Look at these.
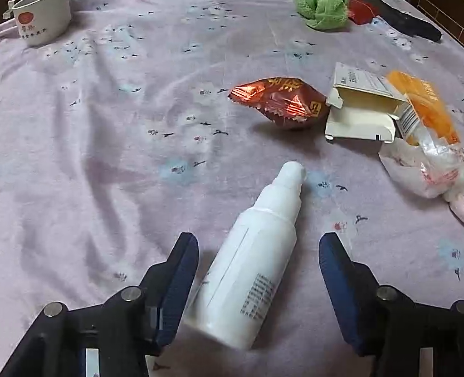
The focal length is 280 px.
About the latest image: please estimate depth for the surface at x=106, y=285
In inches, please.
4.8

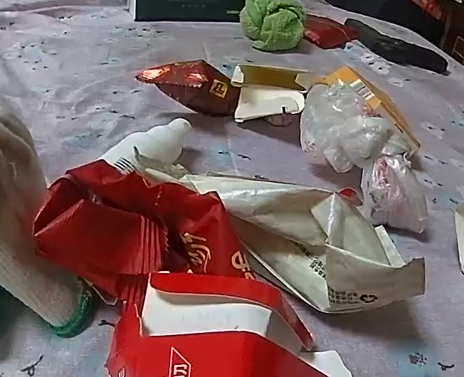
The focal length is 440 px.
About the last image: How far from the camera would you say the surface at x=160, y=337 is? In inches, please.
4.6

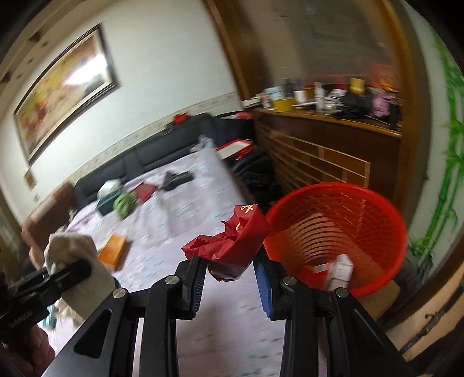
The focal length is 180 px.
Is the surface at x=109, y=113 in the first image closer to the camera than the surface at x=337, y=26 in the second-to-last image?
Yes

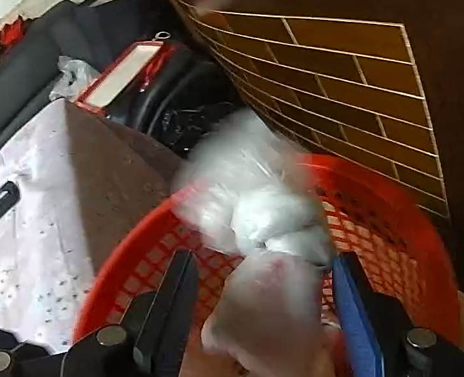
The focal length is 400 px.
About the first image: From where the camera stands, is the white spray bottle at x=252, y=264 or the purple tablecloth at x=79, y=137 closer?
white spray bottle

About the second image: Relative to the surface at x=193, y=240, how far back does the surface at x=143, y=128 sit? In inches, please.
5.2

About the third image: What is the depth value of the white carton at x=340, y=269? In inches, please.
10.7

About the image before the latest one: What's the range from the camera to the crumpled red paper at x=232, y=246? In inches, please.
3.6

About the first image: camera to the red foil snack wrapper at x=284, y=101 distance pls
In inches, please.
6.1

